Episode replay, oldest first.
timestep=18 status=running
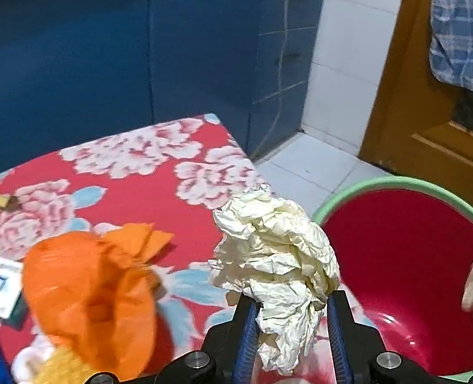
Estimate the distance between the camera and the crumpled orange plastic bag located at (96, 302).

5.7 inches

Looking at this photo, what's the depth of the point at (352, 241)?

14.9 inches

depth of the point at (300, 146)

53.6 inches

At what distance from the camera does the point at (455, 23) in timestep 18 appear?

29.4 inches

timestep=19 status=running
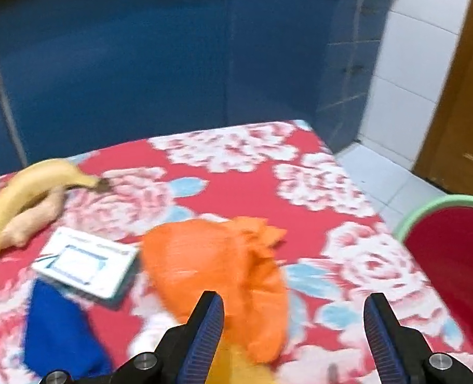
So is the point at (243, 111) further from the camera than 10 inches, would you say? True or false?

true

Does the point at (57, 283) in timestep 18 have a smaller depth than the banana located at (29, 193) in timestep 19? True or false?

true

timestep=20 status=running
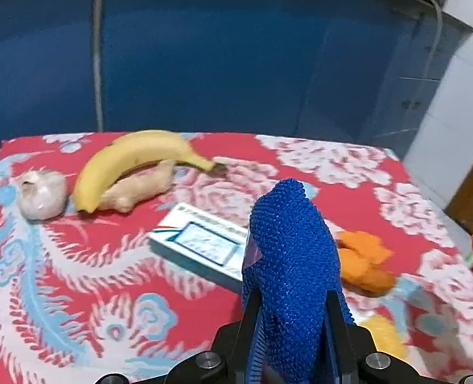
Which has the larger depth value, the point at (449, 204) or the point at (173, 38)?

the point at (449, 204)

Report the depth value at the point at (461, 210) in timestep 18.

12.2 inches

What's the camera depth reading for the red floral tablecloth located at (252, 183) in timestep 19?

13.1 inches

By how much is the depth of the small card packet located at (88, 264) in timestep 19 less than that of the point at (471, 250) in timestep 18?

2.9 inches

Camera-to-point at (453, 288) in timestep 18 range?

13.5 inches

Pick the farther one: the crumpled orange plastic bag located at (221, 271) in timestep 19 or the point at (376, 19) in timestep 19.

the point at (376, 19) in timestep 19

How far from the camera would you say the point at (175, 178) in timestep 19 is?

13.4 inches

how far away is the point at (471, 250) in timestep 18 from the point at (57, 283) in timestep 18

16.2 inches

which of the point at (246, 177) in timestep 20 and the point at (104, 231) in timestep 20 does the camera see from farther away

the point at (246, 177) in timestep 20

